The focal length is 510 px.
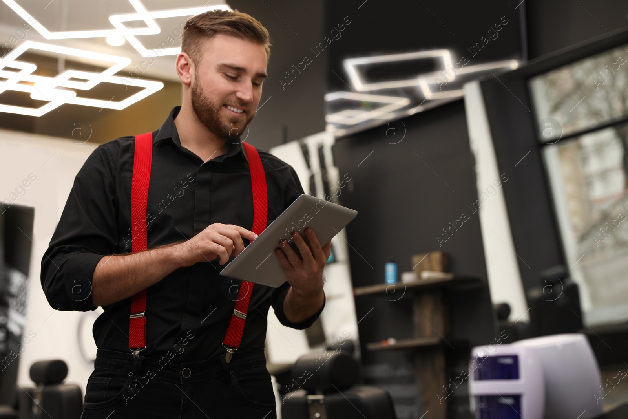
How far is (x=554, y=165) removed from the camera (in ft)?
10.2

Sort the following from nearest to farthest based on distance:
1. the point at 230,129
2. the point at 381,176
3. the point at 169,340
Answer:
the point at 169,340
the point at 230,129
the point at 381,176

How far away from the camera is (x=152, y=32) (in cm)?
312

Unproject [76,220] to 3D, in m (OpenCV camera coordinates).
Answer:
(-0.54, 0.03, 1.18)

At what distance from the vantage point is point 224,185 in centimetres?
134

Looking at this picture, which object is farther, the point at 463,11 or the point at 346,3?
the point at 346,3

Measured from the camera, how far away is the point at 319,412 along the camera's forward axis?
6.47ft

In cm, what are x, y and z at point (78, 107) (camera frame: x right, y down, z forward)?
(-134, -58, 291)

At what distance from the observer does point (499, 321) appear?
3244 mm

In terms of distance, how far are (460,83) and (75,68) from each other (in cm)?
252

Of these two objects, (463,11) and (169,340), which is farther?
(463,11)

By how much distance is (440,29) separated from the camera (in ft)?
12.4

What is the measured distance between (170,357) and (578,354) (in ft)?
4.11

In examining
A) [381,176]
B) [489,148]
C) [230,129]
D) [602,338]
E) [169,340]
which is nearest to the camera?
[169,340]

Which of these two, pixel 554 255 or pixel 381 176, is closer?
pixel 554 255

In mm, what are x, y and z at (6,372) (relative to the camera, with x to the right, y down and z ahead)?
(-2364, 1257, 3951)

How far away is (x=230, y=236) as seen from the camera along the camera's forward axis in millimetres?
1097

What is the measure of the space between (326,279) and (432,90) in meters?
1.69

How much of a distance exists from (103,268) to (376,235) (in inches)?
132

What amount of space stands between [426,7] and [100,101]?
244 cm

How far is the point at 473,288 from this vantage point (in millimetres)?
3607

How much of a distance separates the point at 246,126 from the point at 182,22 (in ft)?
6.60

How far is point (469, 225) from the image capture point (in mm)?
3648
